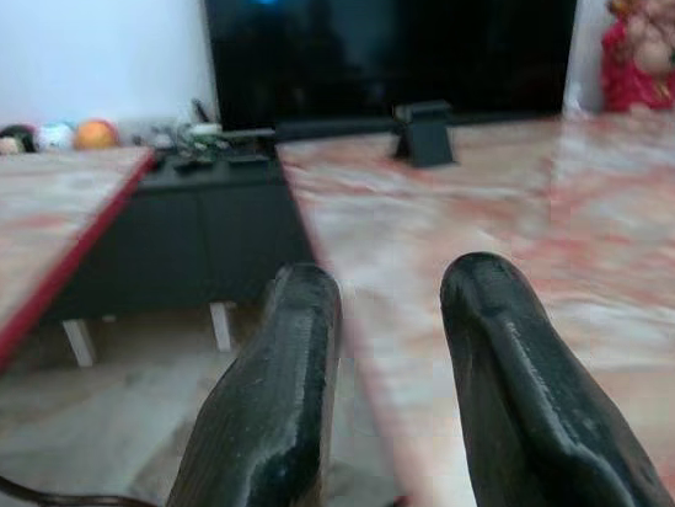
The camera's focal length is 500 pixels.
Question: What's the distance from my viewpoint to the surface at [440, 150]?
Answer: 672 millimetres

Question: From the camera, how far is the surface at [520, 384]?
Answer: 64 millimetres

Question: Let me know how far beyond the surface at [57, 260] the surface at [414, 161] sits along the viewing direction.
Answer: 200 millimetres

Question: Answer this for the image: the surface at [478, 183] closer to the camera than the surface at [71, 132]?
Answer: yes

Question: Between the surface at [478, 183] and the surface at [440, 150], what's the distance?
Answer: 106 millimetres

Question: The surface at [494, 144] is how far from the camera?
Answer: 766 millimetres

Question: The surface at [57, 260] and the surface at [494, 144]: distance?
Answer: 611 millimetres

